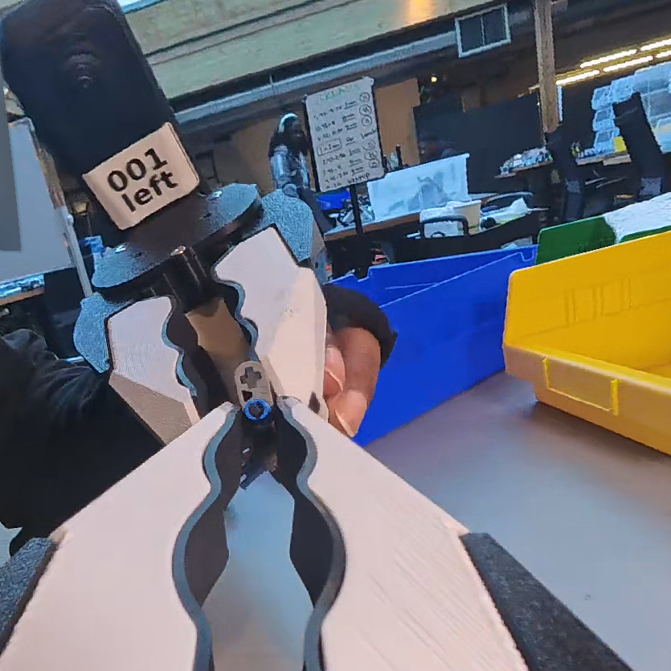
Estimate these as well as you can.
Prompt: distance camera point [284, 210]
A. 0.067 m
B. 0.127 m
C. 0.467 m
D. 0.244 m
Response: D

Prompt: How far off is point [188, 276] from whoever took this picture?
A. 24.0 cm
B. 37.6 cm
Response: A

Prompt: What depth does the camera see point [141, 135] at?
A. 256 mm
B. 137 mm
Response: A

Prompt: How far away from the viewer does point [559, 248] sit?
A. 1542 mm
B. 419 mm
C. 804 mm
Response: C

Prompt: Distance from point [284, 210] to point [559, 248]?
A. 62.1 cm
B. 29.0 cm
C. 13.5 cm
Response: A

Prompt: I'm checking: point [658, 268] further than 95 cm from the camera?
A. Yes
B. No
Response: B

